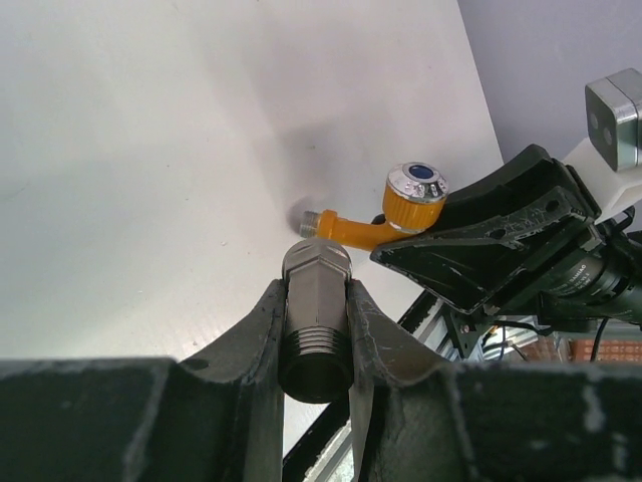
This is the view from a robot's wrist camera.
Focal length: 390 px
**Question:** Looking at this photo, what's the depth of pixel [183, 63]?
**Answer:** 23.7 centimetres.

**Question:** What's the as-the-crow-flies distance from pixel [462, 355] to pixel [64, 283]?
**Answer:** 39.7 centimetres.

**Question:** Is pixel [422, 336] at less than 21 centimetres from the camera? (yes/no)
**Answer:** No.

**Question:** From pixel [274, 72], how far is pixel [422, 336]?
**Answer:** 28.2 centimetres.

**Question:** Let me know the depth of pixel [237, 453].
**Answer:** 6.4 centimetres.

**Question:** Which one's nearer, pixel [64, 283] or pixel [462, 355]?
**Answer:** Pixel [64, 283].

**Question:** Please estimate how far pixel [183, 63] lies from pixel [410, 291].
**Answer:** 28.2 centimetres.

